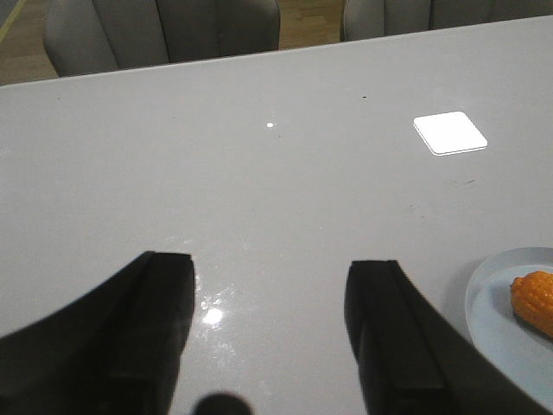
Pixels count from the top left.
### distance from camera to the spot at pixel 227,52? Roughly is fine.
100 centimeters

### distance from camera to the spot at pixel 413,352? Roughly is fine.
8 centimeters

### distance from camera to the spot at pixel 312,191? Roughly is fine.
54 centimeters

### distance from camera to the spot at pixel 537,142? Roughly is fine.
59 centimeters

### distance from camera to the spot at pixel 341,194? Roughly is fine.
53 centimeters

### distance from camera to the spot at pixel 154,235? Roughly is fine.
49 centimeters

